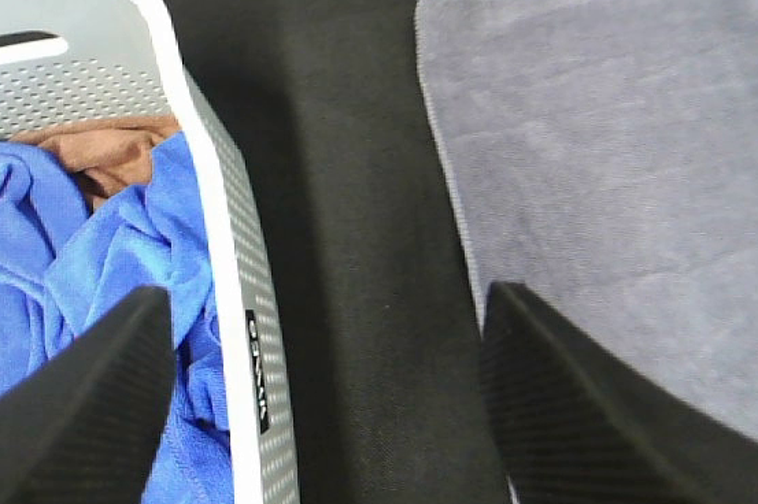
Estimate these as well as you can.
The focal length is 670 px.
Operator: To center the gripper on the bright blue cloth at <14, 269>, go left or right?
Robot: Left
Operator: The brown cloth at <115, 149> within 16 centimeters of the fingers' ends?
Robot: No
Operator: How far is the grey basket at <233, 254> in front of your fingers, counting only the direction they point?
Robot: 16.7 centimeters
Operator: does the tool need to go right to center on the grey basket at <233, 254>
Robot: No
Operator: What distance along the pointing axis separates the jaws from the bright blue cloth at <14, 269>?
Robot: 24.6 centimeters
